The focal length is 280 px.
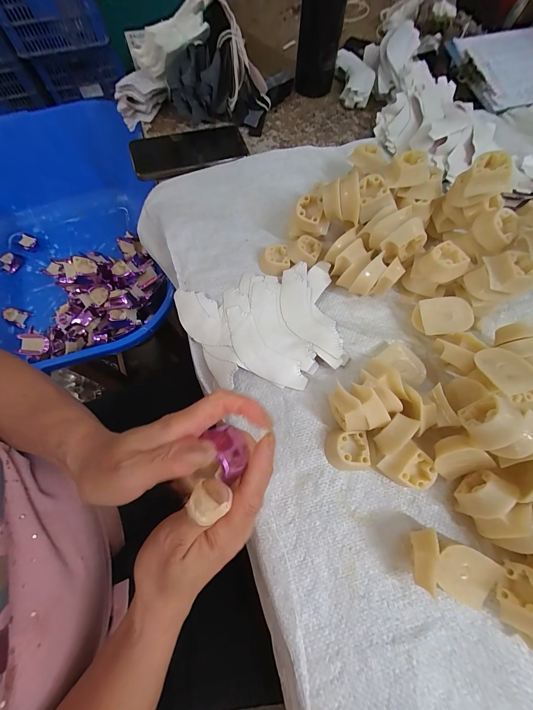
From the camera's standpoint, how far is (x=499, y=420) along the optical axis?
0.646 feet

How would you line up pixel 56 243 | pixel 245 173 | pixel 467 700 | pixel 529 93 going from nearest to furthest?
pixel 467 700 < pixel 245 173 < pixel 529 93 < pixel 56 243

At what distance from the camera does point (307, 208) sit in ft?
1.042

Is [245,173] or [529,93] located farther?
[529,93]

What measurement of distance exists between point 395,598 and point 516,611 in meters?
0.079

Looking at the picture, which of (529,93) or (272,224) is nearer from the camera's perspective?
(272,224)

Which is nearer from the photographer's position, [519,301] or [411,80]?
[519,301]

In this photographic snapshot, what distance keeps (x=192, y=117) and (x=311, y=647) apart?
2.169 feet

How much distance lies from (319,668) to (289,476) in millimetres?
133

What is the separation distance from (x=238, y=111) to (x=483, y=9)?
0.556 meters

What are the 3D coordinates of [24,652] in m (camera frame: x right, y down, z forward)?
(-0.162, 0.199, 0.180)

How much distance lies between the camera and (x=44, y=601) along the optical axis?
0.194 metres

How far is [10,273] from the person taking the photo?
648 millimetres

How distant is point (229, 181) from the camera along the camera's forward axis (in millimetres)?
383

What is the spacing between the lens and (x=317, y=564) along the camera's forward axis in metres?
0.226

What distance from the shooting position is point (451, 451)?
21.8cm

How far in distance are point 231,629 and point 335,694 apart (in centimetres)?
29.3

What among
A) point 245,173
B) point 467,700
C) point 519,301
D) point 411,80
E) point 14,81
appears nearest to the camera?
point 467,700

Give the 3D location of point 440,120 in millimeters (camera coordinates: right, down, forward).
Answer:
(244, -329, 394)

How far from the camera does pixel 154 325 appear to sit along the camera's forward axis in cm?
41.0

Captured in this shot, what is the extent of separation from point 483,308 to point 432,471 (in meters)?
0.184

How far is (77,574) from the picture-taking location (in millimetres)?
217

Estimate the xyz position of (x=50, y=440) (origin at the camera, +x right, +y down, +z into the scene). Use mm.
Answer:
(-159, 63, 200)
